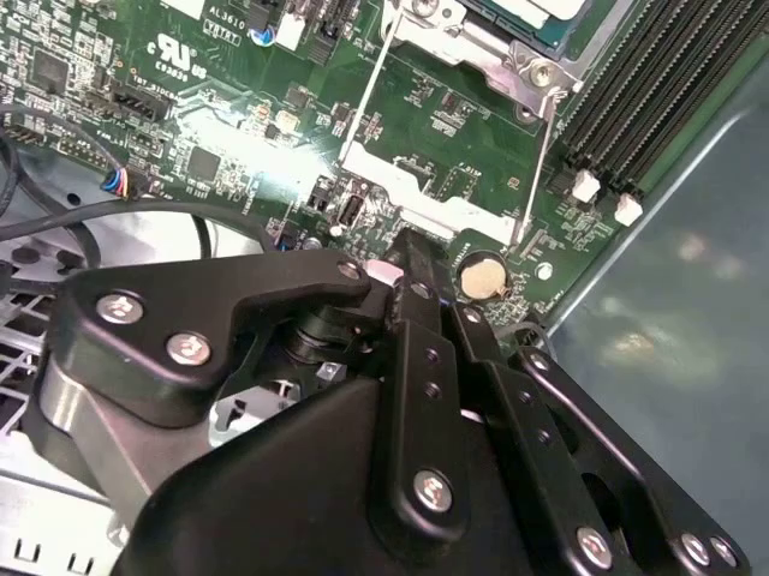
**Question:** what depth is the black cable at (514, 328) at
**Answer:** about 8.7 inches

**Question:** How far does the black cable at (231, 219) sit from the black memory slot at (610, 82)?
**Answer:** about 5.9 inches

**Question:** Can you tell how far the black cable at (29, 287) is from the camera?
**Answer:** about 7.9 inches

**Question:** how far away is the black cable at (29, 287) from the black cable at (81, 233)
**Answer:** about 1.6 inches

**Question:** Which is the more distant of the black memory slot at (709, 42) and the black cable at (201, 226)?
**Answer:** the black cable

